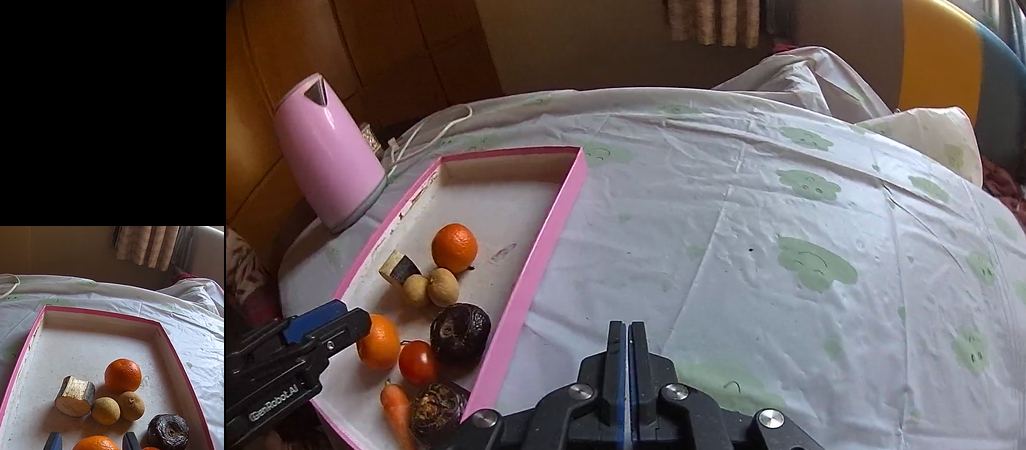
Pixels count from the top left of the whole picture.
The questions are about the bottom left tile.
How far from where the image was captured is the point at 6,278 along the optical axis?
1.464 ft

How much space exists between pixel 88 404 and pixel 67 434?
0.034 metres

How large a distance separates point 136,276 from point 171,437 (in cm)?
123.0

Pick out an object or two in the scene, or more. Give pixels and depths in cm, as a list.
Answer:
- pink-rimmed white tray (21,361): 18.4 cm

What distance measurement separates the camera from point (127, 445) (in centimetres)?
9.5

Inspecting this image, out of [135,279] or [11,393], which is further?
[135,279]

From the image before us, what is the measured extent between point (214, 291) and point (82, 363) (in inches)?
30.99

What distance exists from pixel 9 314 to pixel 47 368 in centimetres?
16.8

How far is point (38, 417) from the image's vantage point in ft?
0.520

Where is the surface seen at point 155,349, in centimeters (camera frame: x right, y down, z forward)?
(6.7, 1.7, 29.3)

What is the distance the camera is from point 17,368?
17.0cm

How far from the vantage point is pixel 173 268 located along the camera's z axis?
3.599 feet

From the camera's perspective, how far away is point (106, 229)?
1131mm

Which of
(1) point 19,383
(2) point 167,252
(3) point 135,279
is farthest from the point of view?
(3) point 135,279

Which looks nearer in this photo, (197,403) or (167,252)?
(197,403)

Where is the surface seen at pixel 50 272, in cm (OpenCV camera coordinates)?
(-43.9, -51.8, 134.5)

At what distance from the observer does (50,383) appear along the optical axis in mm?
196

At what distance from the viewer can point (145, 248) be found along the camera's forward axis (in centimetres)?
98.8
